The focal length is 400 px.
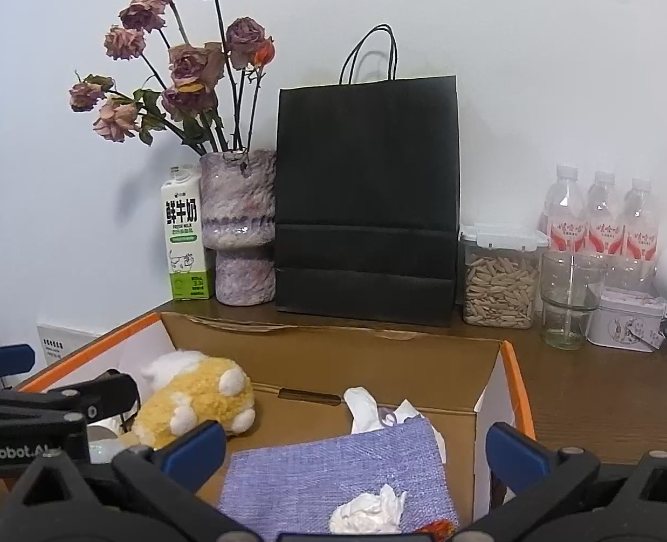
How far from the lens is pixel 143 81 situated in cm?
73.1

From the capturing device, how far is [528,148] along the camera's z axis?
0.534 meters

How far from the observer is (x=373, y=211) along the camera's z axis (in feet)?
1.717

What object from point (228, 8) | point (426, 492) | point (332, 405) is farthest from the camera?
point (228, 8)

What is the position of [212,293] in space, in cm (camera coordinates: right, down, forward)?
(-21.3, 3.5, 68.4)

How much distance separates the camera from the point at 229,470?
0.791ft

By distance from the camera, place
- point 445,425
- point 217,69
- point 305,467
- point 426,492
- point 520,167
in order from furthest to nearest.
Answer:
point 520,167 → point 217,69 → point 445,425 → point 305,467 → point 426,492

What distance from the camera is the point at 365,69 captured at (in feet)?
1.929

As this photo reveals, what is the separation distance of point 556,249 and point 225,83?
54.7 cm

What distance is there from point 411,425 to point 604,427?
0.603 feet

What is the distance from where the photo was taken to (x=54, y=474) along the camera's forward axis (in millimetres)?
65

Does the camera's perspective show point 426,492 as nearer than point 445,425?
Yes

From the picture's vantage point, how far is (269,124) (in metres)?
0.658

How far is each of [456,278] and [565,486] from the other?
17.77 inches

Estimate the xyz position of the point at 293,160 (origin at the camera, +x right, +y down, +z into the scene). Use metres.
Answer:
(-0.057, -0.155, 0.549)

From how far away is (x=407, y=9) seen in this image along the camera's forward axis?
540 mm

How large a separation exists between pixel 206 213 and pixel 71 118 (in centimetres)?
62.9

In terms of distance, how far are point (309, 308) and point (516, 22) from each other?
553 millimetres

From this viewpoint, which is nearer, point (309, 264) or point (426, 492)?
point (426, 492)

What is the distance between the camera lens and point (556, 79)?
49.1 cm

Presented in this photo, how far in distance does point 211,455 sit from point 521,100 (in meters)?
0.609

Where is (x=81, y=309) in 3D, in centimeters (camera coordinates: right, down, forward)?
(-70.1, 8.2, 95.4)
